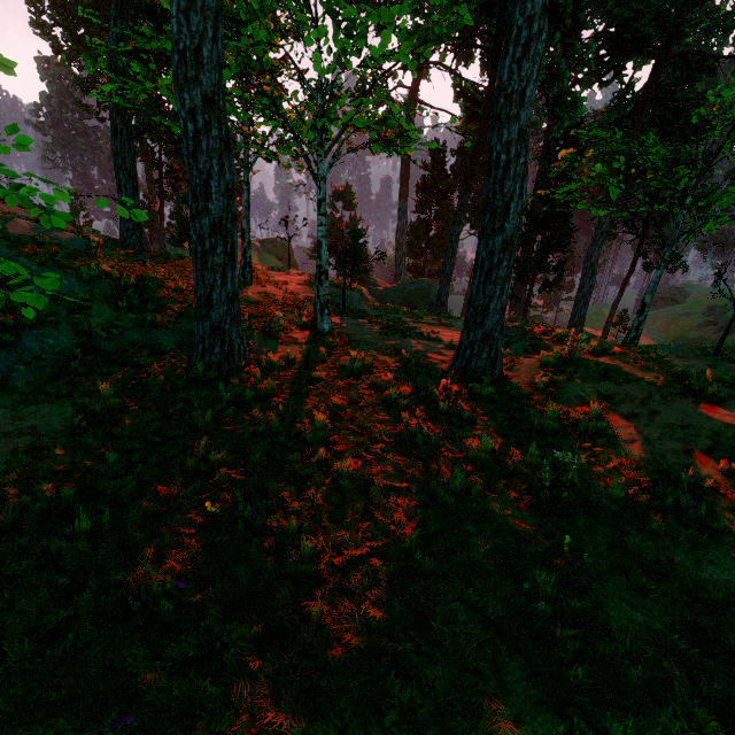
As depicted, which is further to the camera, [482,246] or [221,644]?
[482,246]

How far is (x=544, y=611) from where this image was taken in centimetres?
365

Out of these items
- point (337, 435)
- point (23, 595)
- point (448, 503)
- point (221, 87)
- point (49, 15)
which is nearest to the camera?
point (23, 595)

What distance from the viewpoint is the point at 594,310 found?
69.5m

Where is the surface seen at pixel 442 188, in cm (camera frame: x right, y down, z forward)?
(933, -2214, 4556)

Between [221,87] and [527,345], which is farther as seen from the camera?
[527,345]

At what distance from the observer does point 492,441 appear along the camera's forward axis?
5984 mm

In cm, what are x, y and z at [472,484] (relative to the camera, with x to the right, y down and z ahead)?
(155, 172, 543)

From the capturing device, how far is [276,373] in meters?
8.93

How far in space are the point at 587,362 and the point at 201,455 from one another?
9.25m

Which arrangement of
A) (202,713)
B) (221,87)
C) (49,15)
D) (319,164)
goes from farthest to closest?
(49,15), (319,164), (221,87), (202,713)

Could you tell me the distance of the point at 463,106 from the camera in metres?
32.7

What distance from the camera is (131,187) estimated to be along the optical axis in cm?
1686

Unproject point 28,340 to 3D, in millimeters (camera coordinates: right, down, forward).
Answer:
(-7395, -588, 8008)

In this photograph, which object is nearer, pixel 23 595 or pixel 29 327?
pixel 23 595

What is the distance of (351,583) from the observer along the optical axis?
12.4ft

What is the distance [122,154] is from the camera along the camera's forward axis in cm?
1623

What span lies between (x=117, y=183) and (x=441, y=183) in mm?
39748

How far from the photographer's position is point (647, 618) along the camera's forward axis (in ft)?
12.0

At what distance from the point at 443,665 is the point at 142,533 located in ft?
11.3

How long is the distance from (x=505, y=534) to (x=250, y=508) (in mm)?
3213

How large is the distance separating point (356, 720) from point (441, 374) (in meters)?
7.32

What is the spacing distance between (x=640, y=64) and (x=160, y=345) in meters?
42.2
